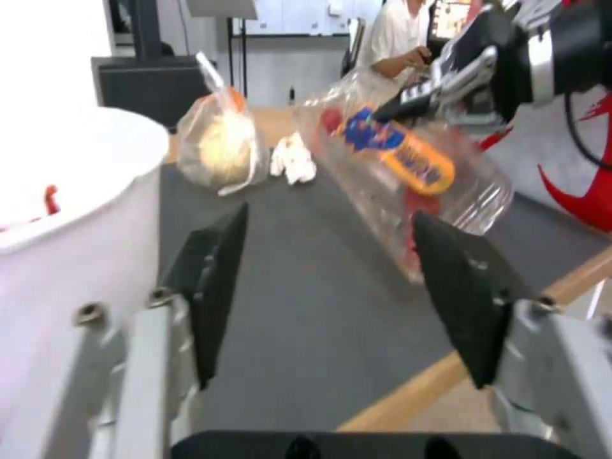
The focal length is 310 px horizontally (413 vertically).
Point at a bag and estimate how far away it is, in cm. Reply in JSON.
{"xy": [224, 157], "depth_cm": 36.6}
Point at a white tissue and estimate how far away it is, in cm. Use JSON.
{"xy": [292, 158], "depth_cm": 44.7}
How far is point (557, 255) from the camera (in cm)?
31.7
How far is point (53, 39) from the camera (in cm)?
56.4
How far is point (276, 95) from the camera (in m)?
3.224
